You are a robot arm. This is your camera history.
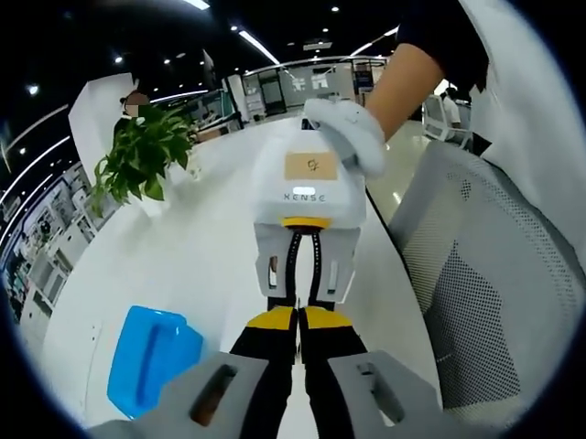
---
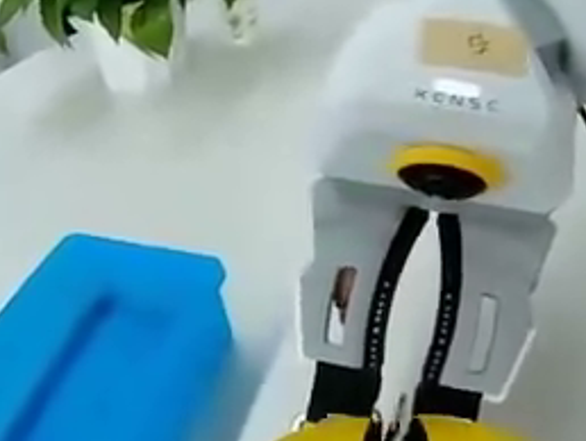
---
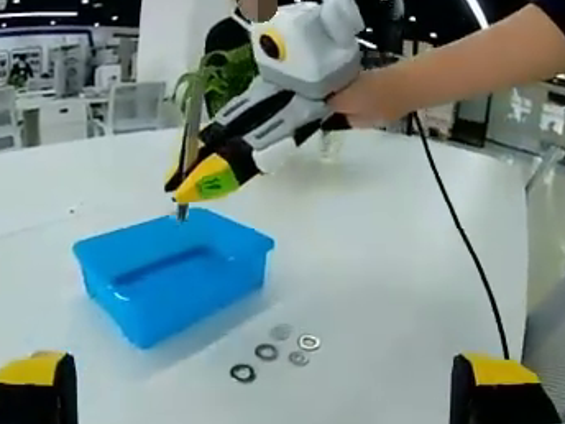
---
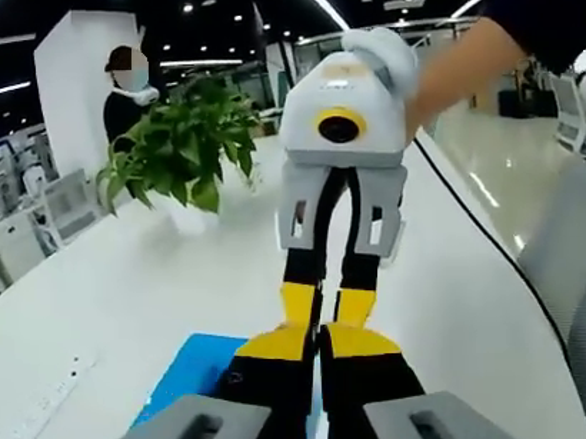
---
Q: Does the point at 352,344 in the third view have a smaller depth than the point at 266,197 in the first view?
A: No
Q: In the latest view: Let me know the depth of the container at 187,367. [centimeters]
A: 27.6 cm
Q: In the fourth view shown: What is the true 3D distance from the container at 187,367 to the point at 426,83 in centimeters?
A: 35.8 cm
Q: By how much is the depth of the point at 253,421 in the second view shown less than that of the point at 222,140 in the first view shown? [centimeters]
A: 107.7 cm
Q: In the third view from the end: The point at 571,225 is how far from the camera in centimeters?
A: 30.6 cm
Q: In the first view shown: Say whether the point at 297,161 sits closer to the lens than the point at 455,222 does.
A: Yes
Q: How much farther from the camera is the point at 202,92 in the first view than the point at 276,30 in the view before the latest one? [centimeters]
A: 380.9 cm
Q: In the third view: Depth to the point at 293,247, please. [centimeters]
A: 44.6 cm
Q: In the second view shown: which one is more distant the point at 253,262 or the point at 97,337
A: The point at 253,262
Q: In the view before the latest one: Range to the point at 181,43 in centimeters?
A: 292.0 cm
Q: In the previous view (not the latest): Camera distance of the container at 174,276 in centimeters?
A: 34.9 cm
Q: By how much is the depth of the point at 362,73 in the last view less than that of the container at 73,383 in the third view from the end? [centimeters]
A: 10.8 cm
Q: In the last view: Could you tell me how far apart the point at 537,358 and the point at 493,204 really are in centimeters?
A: 245.4 cm
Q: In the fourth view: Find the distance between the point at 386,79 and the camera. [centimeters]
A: 15.4 cm
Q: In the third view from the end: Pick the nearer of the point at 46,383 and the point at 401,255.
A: The point at 401,255
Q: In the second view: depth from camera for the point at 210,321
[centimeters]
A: 24.7 cm
